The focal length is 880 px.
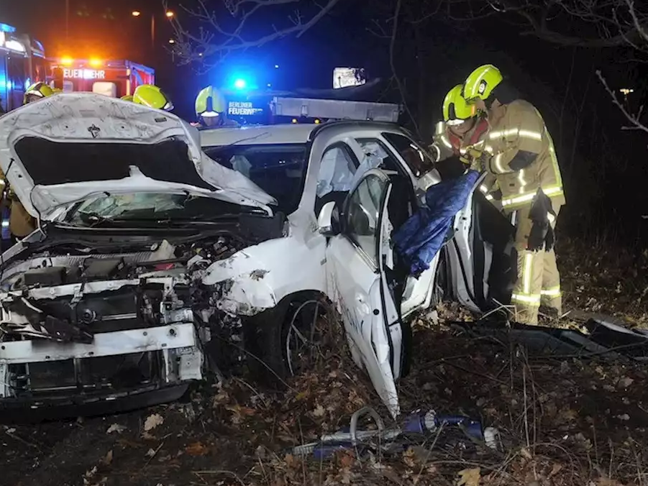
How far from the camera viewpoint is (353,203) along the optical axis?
5.00 metres

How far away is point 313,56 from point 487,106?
14.7 meters

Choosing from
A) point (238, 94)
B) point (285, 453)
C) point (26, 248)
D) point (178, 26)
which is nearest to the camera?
point (285, 453)

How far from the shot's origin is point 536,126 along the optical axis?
667cm

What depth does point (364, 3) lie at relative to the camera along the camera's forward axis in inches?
628

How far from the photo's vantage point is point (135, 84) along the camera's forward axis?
21.3 meters

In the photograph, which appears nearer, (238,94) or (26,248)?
(26,248)

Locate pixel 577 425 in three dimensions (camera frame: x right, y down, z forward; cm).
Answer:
(126, 91, 446)

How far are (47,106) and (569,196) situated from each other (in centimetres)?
1147

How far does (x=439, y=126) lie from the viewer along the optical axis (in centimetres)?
777

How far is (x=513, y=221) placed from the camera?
7.08m

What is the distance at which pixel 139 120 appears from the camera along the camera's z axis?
5.00m

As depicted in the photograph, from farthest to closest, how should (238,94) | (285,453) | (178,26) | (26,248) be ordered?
(238,94), (178,26), (26,248), (285,453)

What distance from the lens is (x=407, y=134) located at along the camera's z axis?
7114 mm

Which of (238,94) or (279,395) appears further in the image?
(238,94)

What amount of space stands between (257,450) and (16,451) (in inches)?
59.1

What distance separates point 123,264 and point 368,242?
1.35m

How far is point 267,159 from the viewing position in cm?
648

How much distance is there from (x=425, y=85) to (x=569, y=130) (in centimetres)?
290

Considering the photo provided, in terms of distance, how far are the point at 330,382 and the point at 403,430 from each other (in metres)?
0.77

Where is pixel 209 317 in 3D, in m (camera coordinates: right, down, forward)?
(-0.61, 0.40, 4.73)

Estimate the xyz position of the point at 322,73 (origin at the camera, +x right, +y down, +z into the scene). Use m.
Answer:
(-0.04, -4.81, 25.15)

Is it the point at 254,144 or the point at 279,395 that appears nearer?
the point at 279,395
